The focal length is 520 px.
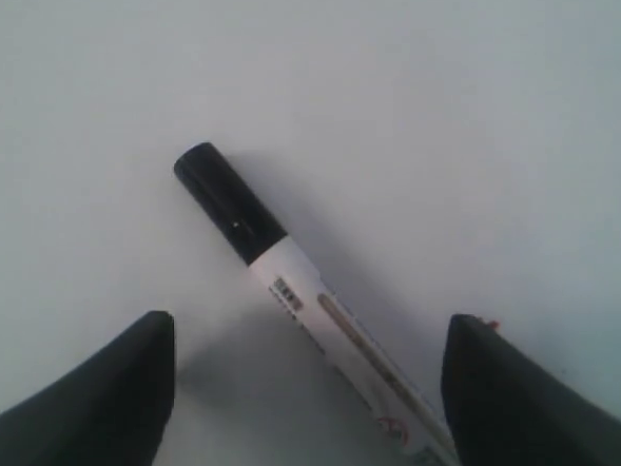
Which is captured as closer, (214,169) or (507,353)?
(507,353)

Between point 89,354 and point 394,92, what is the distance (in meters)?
0.142

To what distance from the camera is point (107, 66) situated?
0.168 meters

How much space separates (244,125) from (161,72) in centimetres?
3.3

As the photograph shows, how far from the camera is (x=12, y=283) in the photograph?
14.3cm

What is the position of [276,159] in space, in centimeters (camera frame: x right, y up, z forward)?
(-1.1, 2.4, 17.2)

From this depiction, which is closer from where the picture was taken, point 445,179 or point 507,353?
point 507,353

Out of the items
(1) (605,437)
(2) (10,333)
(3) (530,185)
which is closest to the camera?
(1) (605,437)

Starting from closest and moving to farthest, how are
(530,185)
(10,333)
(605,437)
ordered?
(605,437), (10,333), (530,185)

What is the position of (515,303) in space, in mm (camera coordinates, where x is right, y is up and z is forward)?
(71, -24, 183)

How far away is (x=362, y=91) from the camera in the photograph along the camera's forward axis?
7.40 inches

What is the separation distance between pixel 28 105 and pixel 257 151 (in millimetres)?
71

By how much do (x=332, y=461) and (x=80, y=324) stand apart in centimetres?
7.9

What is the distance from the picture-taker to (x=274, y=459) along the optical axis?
0.145 m

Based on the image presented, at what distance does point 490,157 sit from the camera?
0.198 meters

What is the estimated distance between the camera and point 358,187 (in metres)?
0.179

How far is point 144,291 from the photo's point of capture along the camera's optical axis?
0.496ft

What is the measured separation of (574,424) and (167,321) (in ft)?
0.275

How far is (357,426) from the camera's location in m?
0.153

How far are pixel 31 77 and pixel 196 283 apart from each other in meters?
0.083

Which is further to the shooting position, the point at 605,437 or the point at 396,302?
the point at 396,302

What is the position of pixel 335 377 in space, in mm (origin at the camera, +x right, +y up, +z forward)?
(7, -43, 156)

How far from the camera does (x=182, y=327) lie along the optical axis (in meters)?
0.151
